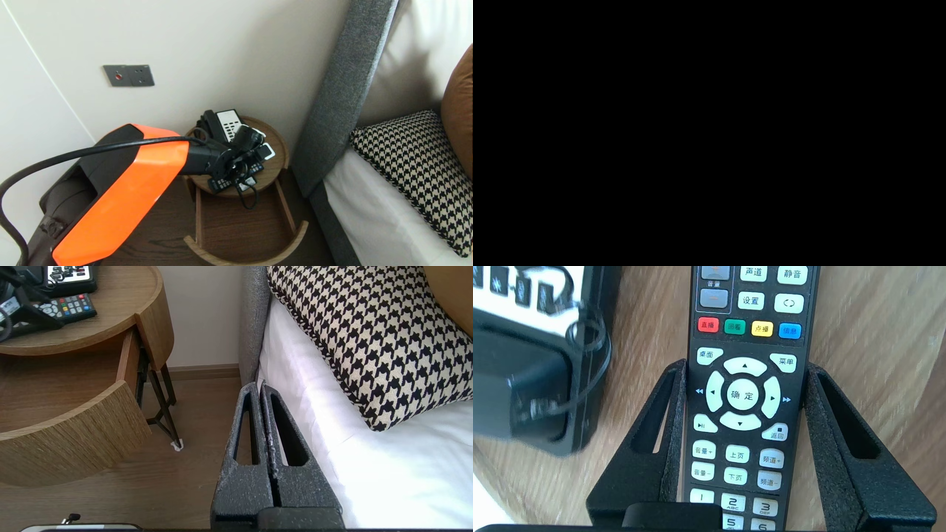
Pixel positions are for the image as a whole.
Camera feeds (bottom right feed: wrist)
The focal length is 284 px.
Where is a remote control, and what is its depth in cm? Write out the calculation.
Location: (748, 307)
Edges: (687, 370), (805, 376)
Size in the image = sqrt((805 - 687)^2 + (376 - 370)^2) = 118 px
Physical size: about 4.8 cm
Distance = focal length * physical size / size in the image = 284 * 4.8 / 118 = 11.6 cm
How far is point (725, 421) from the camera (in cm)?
12.3
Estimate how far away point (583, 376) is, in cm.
14.8
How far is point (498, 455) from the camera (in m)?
0.244
